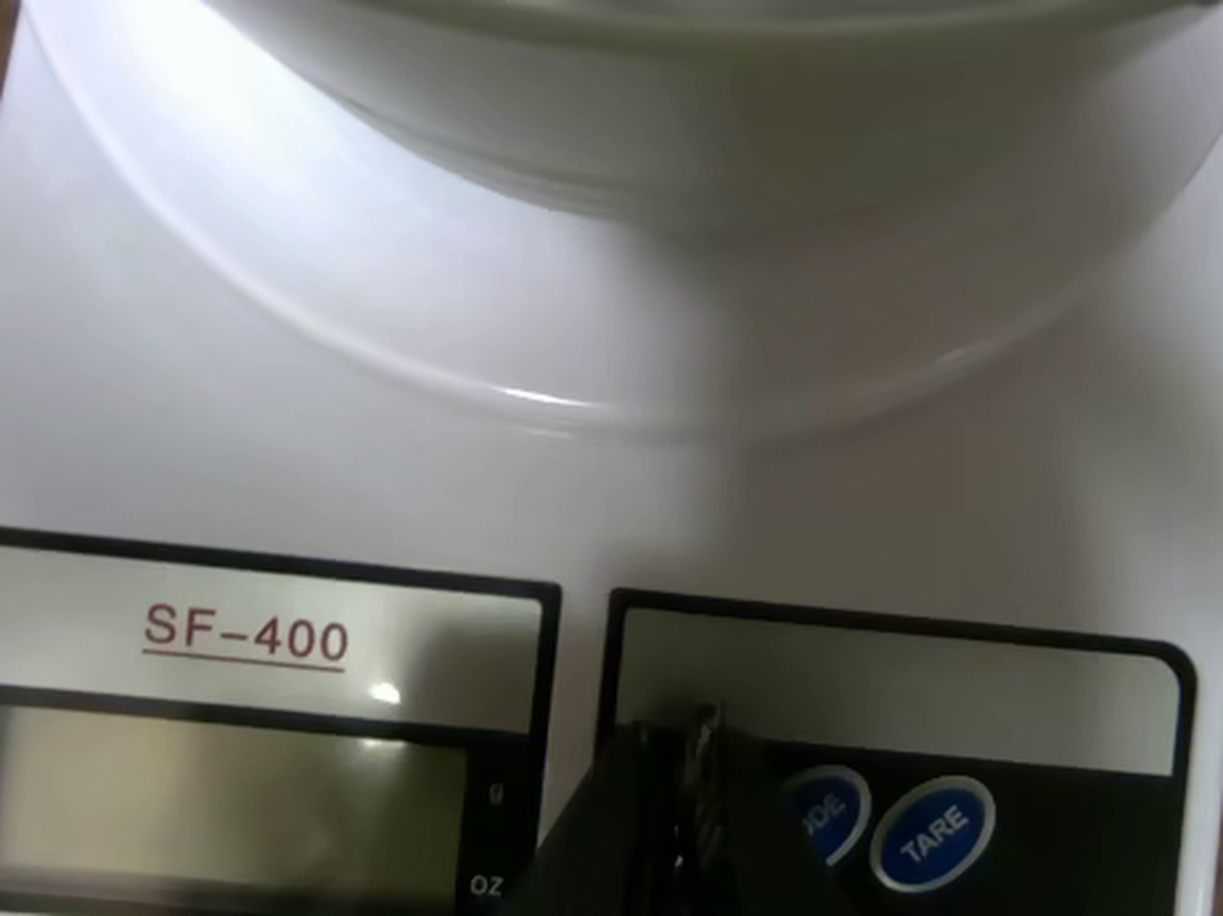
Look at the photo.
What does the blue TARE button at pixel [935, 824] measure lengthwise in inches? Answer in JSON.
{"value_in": 0.6}
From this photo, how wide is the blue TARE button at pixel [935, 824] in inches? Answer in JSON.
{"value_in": 0.4}
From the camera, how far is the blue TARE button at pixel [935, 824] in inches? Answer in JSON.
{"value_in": 3.8}
